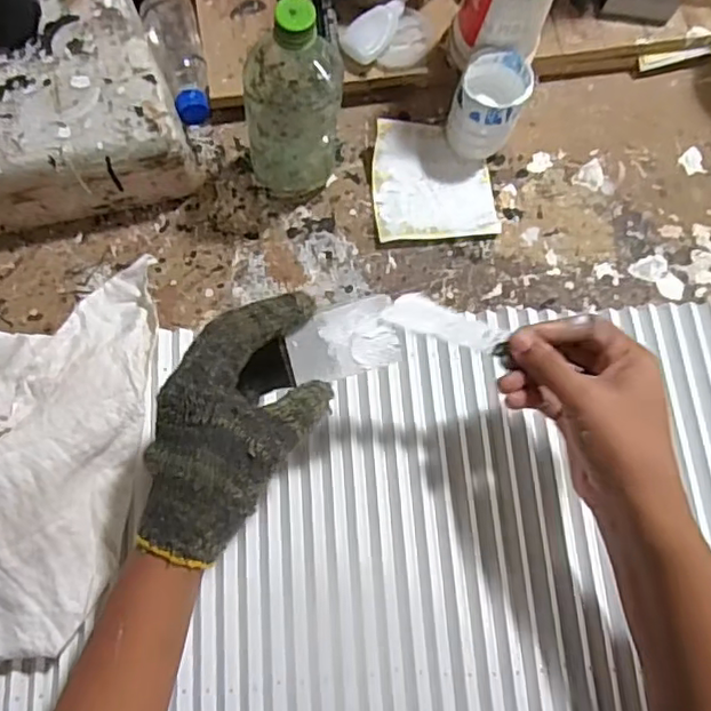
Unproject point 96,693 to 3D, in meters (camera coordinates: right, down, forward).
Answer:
(-0.135, 0.176, 0.325)

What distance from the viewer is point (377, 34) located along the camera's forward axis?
0.648m

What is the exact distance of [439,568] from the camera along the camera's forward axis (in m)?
0.456

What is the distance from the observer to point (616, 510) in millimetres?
379

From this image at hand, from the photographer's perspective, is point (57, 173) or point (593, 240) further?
point (593, 240)

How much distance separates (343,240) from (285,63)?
7.08 inches

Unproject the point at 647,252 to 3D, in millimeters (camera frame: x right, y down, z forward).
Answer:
(274, -96, 665)

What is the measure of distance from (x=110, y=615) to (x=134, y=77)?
43.7 centimetres

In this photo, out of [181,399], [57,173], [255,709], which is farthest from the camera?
[57,173]

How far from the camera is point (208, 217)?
63.9 centimetres

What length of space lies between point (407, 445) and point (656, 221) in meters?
0.367

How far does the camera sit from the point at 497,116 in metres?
0.616

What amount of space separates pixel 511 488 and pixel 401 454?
80 mm

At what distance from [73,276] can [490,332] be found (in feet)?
1.308

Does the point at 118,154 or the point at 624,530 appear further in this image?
the point at 118,154

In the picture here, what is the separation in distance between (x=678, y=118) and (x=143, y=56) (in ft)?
1.702

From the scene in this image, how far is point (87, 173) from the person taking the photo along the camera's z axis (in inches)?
22.10

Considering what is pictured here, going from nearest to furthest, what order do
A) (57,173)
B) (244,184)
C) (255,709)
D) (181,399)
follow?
1. (181,399)
2. (255,709)
3. (57,173)
4. (244,184)

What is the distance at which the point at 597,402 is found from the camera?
38.2cm

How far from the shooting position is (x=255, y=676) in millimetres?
420

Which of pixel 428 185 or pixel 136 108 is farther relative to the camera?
pixel 428 185

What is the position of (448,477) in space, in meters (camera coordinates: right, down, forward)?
(0.066, 0.088, 0.477)

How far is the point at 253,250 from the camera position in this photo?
0.634 m
